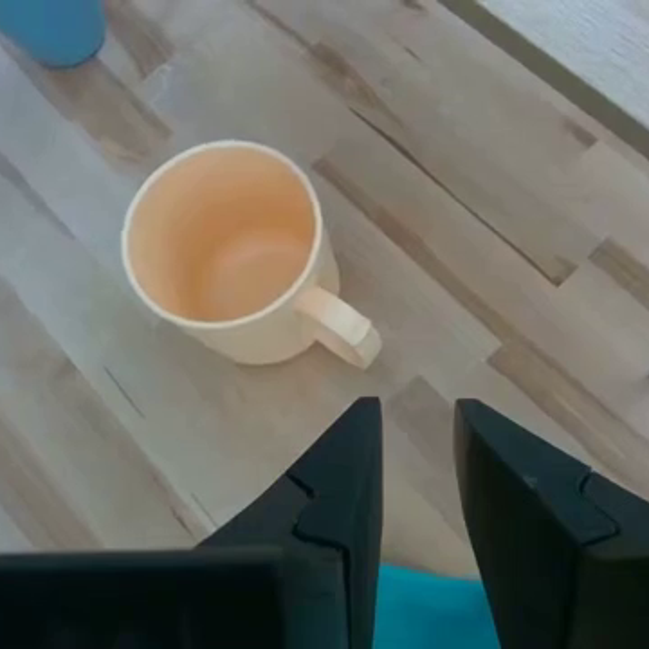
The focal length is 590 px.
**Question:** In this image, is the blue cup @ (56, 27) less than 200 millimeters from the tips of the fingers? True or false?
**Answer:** false

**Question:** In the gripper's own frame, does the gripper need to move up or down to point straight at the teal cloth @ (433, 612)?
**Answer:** Move down.

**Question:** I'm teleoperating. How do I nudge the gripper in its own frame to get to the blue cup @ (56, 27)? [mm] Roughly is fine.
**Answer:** The gripper should go 205 millimeters left, 99 millimeters up and 298 millimeters forward.

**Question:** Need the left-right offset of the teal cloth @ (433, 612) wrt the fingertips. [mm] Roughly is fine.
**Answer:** 16 millimeters right, more or less.

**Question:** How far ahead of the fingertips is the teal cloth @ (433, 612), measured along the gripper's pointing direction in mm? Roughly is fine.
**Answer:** 113 millimeters more.

